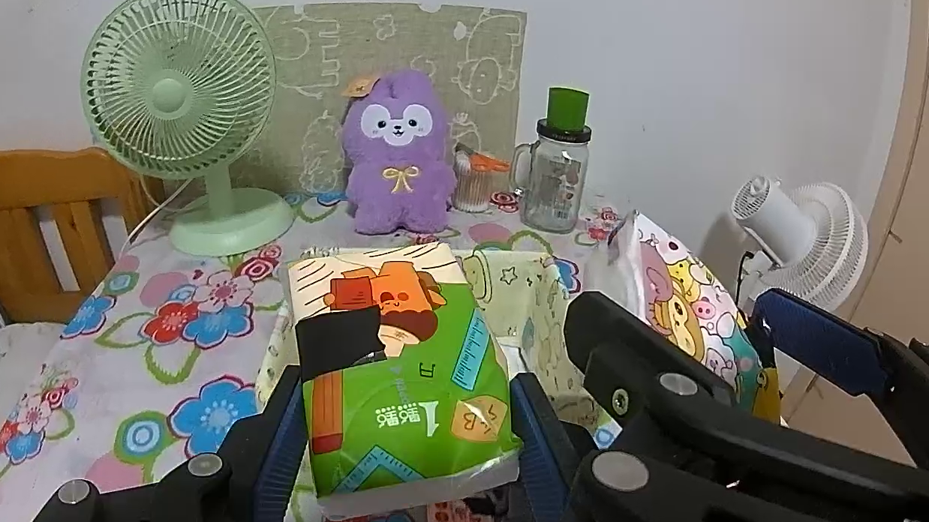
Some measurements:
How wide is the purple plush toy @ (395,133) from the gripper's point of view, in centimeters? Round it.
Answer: about 12 centimeters
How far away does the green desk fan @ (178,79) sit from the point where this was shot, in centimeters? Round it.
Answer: about 38 centimeters
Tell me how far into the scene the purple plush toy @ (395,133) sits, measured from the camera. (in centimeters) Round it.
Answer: about 56 centimeters
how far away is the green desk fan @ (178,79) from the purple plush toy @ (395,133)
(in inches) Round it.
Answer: about 11 inches
